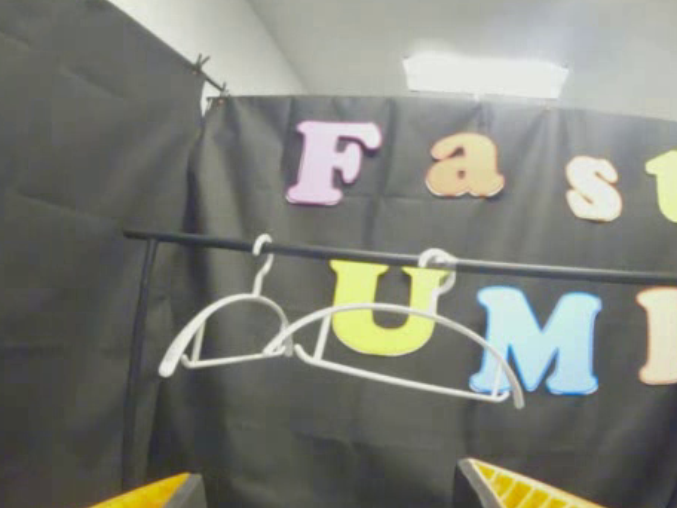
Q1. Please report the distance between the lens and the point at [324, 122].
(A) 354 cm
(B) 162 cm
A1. B

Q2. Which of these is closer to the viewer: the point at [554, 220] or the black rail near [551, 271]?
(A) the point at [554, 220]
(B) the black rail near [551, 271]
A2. B

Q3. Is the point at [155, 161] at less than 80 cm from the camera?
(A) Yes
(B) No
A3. B

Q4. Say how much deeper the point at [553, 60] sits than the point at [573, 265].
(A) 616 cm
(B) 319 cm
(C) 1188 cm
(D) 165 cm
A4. D

